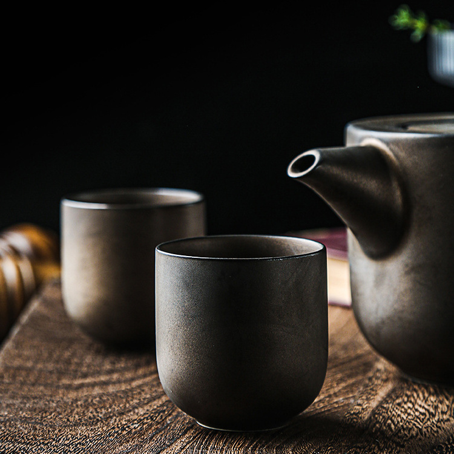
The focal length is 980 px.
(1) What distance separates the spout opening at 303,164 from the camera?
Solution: 44.5 centimetres
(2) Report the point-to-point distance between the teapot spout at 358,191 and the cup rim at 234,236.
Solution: 5.9 centimetres
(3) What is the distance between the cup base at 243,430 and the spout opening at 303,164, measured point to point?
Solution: 12.3 centimetres
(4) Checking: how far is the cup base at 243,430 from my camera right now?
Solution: 40.5 centimetres
